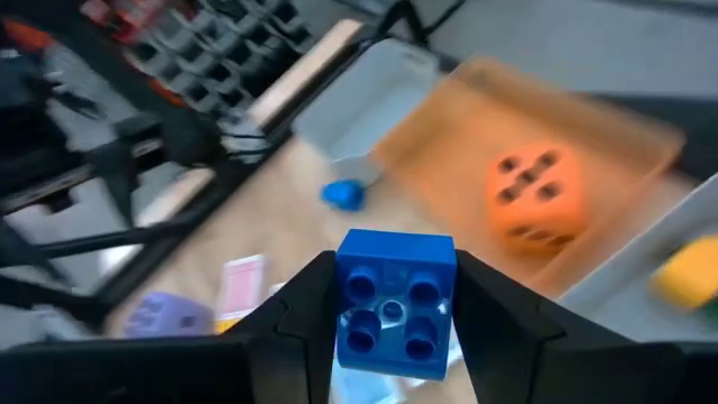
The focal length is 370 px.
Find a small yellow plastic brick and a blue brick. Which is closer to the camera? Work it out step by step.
Small yellow plastic brick: pixel (687, 276), depth ~ 25.9 cm
Blue brick: pixel (395, 265), depth ~ 9.2 cm
Comparison: 9.2 < 25.9
Answer: blue brick
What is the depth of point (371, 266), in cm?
9.3
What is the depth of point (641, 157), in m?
0.344
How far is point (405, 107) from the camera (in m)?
0.567
